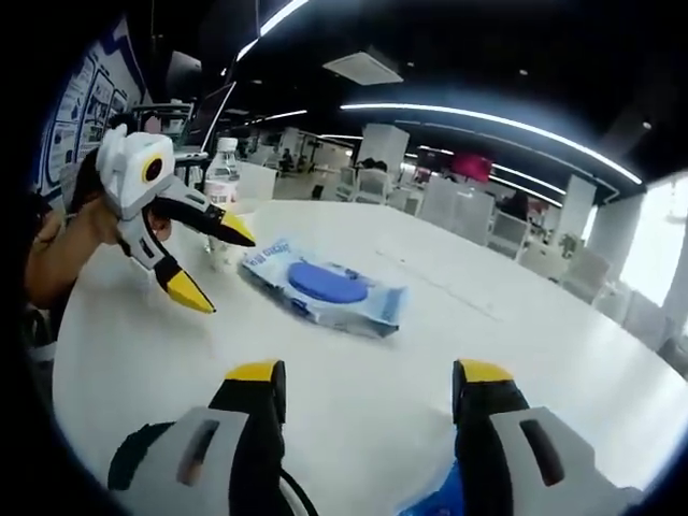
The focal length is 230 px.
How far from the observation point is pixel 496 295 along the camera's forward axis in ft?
1.395

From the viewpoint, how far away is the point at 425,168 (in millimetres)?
3534

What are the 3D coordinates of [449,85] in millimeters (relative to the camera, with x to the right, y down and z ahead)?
(1279, -2705, 2542)

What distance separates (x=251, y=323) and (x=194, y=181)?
6.101ft

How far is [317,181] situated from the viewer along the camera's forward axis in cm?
460.8

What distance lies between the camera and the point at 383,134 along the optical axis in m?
4.454

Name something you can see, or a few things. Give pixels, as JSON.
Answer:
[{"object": "water bottle", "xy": [220, 176]}]

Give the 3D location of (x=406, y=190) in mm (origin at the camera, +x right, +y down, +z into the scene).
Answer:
(668, -1170, 3580)

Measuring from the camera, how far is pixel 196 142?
51.8 centimetres

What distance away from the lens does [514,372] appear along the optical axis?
215mm

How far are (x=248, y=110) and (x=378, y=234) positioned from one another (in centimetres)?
587.7

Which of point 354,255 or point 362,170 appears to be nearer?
point 354,255

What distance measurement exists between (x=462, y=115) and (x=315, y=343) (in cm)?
470.9

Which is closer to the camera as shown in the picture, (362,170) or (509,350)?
(509,350)

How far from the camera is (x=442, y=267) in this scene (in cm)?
49.8

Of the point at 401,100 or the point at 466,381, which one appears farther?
the point at 401,100

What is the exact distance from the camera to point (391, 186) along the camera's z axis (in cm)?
304.3

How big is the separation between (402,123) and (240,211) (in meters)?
5.523
